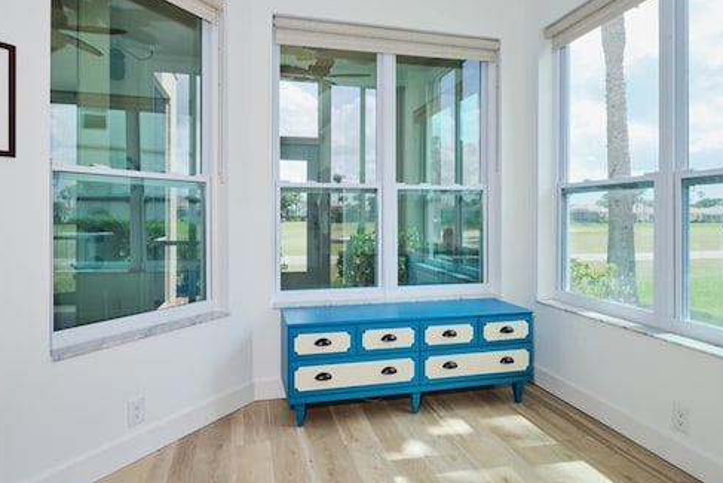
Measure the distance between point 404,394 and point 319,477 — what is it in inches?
39.1

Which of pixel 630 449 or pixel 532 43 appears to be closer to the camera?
pixel 630 449

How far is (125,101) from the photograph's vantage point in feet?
7.31

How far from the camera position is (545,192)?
318cm

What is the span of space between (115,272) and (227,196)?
75 cm

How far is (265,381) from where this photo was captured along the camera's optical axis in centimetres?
292

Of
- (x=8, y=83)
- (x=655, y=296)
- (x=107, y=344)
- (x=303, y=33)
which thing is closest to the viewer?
(x=8, y=83)

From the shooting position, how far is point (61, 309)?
6.58 ft

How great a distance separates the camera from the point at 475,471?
2129 millimetres

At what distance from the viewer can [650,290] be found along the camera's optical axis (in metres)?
2.47

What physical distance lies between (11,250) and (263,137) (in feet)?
4.96

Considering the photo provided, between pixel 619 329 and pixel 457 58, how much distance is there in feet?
6.87

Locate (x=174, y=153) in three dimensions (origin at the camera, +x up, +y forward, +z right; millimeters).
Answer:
(504, 2480, -1075)

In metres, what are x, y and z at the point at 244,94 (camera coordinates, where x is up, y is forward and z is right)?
(0.93, 2.71, -0.74)

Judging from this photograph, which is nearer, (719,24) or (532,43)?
(719,24)

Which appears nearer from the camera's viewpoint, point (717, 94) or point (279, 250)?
point (717, 94)

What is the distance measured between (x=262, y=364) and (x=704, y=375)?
2360 mm

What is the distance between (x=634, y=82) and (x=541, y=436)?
80.2 inches

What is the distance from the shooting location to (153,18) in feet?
7.66

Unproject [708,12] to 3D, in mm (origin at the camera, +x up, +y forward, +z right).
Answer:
(1097, 2111, 1659)

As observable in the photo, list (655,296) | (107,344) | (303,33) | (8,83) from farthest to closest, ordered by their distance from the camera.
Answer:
(303,33), (655,296), (107,344), (8,83)

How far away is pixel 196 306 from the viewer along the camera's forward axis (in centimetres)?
262

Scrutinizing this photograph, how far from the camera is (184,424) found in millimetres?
2431
